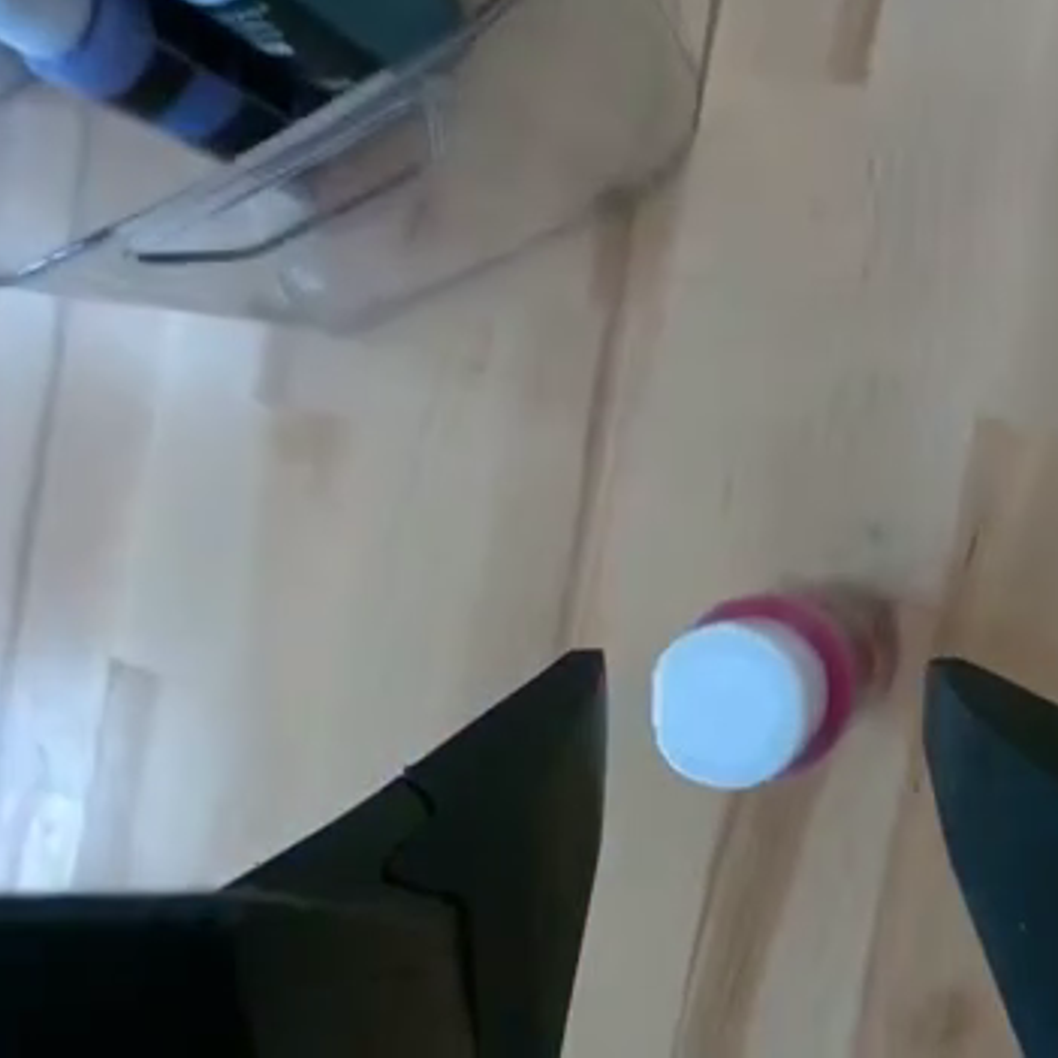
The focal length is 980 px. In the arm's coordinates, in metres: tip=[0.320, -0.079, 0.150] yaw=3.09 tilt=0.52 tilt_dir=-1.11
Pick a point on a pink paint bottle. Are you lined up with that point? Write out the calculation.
Pink paint bottle: at (755, 697)
Going straight down, the gripper lands at: (827, 672)
Error right in the image ≈ -0.011 m
Error up in the image ≈ -0.005 m
Image right, in the arm's axes = (cos(yaw), sin(yaw)) = (cos(3.09), sin(3.09)) = (-0.999, 0.052)
Image up, in the arm's axes = (-sin(yaw), cos(yaw)) = (-0.052, -0.999)
Move = error right × image right + error up × image up = -0.011 × (-0.999, 0.052) + (-0.005) × (-0.052, -0.999) = (0.011, 0.004) m
Goal = tip + move = (0.320, -0.079) + (0.011, 0.004) = (0.331, -0.075) m
Length of the move = √(0.011² + 0.004²) = 0.012 m
Lined up (within 0.02 m)? 0.012 < 0.02, so yes
